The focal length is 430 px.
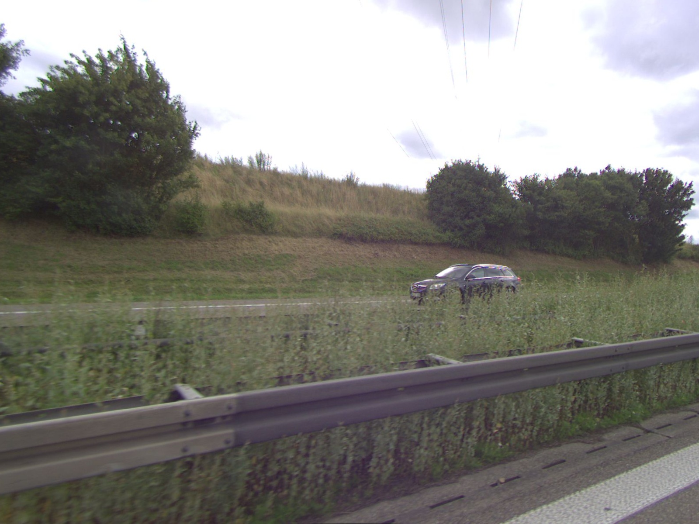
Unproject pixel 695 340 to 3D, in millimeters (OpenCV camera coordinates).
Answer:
(4282, 937, 5247)

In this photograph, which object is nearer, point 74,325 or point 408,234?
point 74,325

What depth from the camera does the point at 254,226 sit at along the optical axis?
22275 millimetres

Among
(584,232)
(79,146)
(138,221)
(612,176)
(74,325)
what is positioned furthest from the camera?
(612,176)

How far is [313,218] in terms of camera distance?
24.7 m

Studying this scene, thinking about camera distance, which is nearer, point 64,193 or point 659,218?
point 64,193

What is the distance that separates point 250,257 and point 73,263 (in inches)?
274

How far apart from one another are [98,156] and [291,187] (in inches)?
604

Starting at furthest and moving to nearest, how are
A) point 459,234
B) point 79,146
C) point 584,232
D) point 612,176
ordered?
1. point 612,176
2. point 584,232
3. point 459,234
4. point 79,146

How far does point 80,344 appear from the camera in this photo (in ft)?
11.6

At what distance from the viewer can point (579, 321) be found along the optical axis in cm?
492

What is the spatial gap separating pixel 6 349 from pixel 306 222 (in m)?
20.8

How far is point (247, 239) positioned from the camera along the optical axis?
70.4 ft

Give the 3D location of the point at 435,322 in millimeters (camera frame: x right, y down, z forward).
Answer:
(1101, 750, 5502)

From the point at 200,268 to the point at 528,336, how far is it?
53.9 ft

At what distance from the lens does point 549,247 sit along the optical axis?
34005mm

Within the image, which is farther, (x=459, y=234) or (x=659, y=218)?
(x=659, y=218)

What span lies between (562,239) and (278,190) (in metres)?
23.0

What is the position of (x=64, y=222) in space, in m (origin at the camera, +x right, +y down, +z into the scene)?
(-11.60, -1.57, 17.75)

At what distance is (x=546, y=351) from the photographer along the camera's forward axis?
4070mm

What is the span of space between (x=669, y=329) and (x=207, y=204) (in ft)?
68.0

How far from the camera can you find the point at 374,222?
2652cm

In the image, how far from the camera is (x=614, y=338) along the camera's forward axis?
4.93 m
